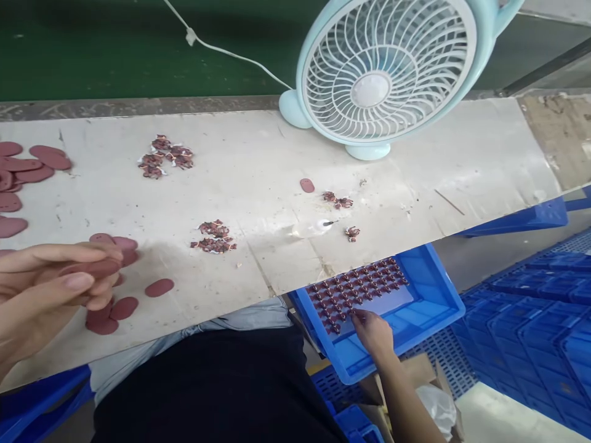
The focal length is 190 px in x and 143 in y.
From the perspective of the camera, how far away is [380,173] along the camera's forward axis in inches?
16.08

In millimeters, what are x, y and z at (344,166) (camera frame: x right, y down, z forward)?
(92, -138, 380)

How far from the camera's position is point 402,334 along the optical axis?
537 mm

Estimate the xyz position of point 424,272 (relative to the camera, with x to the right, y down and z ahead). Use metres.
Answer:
(0.393, 0.209, 0.614)

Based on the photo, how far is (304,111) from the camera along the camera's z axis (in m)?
0.320

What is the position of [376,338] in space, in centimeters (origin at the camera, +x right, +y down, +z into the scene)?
(18.6, 36.2, 45.1)

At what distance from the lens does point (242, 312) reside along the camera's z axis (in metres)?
0.373

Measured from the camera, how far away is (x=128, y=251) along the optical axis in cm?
24.1

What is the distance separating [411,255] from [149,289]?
2.224 feet

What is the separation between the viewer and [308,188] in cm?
34.3

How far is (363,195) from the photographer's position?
0.380m

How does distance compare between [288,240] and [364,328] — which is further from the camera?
[364,328]

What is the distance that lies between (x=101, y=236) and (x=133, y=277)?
8.1 centimetres

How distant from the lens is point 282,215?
318 mm

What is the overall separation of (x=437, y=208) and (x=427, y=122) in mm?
247

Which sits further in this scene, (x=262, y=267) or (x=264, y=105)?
(x=264, y=105)

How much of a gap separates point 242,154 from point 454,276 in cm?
202.5

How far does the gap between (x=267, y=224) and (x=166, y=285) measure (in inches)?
7.07

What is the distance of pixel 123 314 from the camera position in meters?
0.227

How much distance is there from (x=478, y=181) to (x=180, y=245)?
0.674 metres

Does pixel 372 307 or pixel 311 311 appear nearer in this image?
pixel 311 311

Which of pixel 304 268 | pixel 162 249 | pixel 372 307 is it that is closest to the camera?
pixel 162 249

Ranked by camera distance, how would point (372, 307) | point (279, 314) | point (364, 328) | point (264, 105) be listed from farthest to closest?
point (372, 307) → point (364, 328) → point (279, 314) → point (264, 105)
